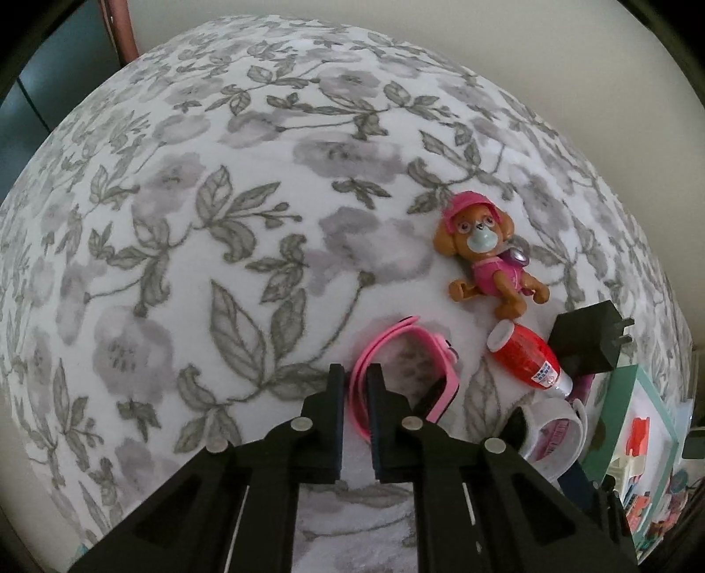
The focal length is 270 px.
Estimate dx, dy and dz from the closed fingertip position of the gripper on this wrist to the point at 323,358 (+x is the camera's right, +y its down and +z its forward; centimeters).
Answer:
(-1.4, -0.7, 0.2)

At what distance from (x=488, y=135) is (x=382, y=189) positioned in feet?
0.464

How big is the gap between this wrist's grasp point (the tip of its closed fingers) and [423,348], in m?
0.041

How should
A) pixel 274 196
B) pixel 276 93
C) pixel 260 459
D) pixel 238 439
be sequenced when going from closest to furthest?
pixel 260 459
pixel 238 439
pixel 274 196
pixel 276 93

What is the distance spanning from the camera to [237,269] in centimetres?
14.0

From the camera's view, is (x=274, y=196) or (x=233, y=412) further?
(x=274, y=196)

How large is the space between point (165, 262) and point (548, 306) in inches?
10.01

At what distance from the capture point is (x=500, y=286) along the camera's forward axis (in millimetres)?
129

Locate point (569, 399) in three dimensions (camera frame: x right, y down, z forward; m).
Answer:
(0.150, 0.066, 0.132)

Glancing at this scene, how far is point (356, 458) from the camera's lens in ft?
0.396

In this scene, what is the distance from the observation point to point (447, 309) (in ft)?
0.478

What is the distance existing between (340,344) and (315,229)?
6.7 centimetres

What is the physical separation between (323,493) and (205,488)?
8.6 cm

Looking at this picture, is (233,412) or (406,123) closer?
(233,412)

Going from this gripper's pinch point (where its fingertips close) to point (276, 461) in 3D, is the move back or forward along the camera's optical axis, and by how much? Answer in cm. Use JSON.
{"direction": "back", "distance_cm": 6.9}

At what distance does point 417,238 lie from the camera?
0.510 ft

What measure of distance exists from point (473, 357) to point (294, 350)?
0.320ft

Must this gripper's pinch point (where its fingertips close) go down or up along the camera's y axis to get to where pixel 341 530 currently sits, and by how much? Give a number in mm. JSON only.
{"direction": "down", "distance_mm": 88}

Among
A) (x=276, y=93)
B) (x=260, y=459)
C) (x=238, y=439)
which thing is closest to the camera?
(x=260, y=459)

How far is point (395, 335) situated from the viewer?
138mm

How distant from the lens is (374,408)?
3.55 inches

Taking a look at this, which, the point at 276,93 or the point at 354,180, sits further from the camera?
the point at 276,93

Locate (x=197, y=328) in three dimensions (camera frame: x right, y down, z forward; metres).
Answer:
(-0.083, 0.013, 0.129)

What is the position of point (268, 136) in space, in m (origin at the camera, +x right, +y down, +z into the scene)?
(-0.062, -0.125, 0.168)

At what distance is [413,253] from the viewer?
0.500 ft

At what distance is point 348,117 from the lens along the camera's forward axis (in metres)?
0.181

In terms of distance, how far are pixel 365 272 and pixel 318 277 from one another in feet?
0.083
